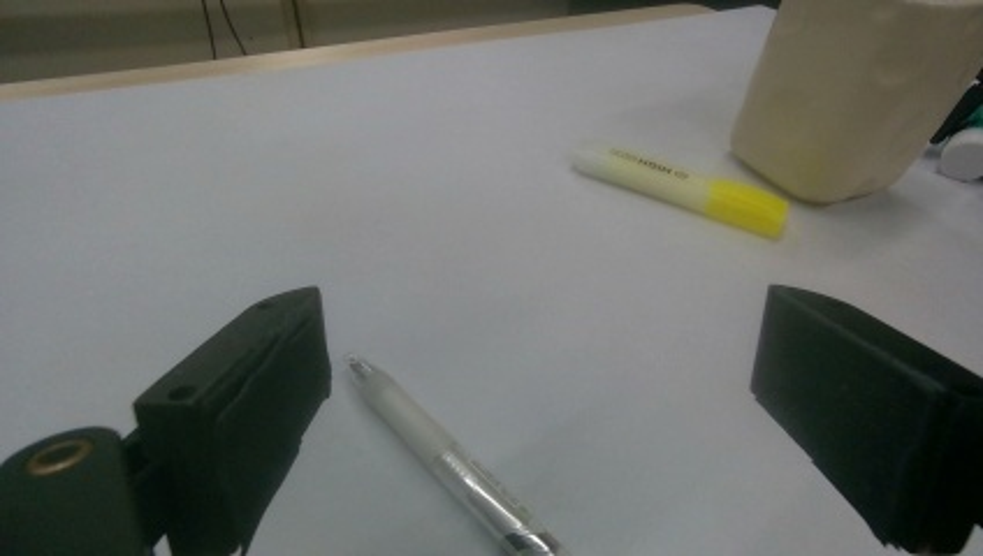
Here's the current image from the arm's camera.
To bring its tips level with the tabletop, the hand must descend 7.5 cm.
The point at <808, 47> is 7.9 cm above the tabletop.
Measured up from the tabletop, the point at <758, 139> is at 2.4 cm.
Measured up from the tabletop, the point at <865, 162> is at 3.2 cm.
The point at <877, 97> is 6.8 cm above the tabletop.
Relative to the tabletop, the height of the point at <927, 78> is 7.7 cm.
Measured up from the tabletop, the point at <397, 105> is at 0.0 cm.
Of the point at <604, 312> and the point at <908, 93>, the point at <908, 93> is higher.
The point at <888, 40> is 9.2 cm above the tabletop.
